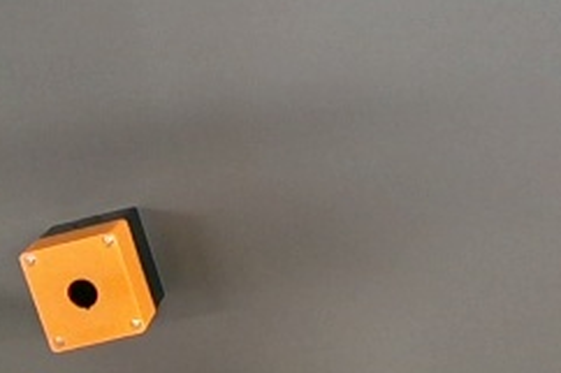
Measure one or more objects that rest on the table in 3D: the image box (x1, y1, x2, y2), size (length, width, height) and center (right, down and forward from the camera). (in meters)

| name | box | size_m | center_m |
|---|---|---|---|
| orange box | [21, 209, 162, 352] | [0.087, 0.084, 0.064] | [-0.133, 0.061, 0.686] |

